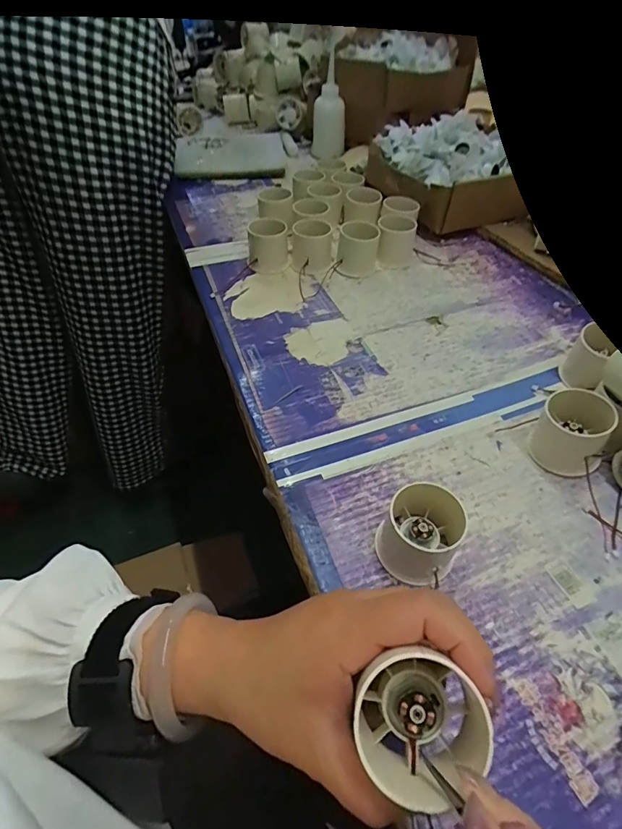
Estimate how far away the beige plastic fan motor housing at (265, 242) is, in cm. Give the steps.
Edge pixels: (267, 217), (267, 273)
Actual span ≈ 7.2 cm
Apparent span = 273 − 217 = 56 px
Focal length ≈ 440 px
Distance from the camera = focal length × actual span ÷ apparent span = 440 × 7.2 ÷ 56 = 56.6 cm
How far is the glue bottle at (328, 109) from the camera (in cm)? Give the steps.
Edge pixels: (331, 46), (331, 158)
Actual span ≈ 20.3 cm
Apparent span = 158 − 46 = 112 px
Distance from the camera = focal length × actual span ÷ apparent span = 440 × 20.3 ÷ 112 = 79.8 cm
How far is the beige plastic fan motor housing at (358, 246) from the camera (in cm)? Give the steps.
Edge pixels: (358, 220), (358, 278)
Actual span ≈ 7.3 cm
Apparent span = 278 − 220 = 58 px
Distance from the camera = focal length × actual span ÷ apparent span = 440 × 7.3 ÷ 58 = 55.4 cm
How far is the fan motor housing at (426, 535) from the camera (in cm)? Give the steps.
Edge pixels: (443, 487), (398, 581)
Actual span ≈ 7.3 cm
Apparent span = √((443 − 398)² + (581 − 487)²) = 104 px
Distance from the camera = focal length × actual span ÷ apparent span = 440 × 7.3 ÷ 104 = 30.9 cm
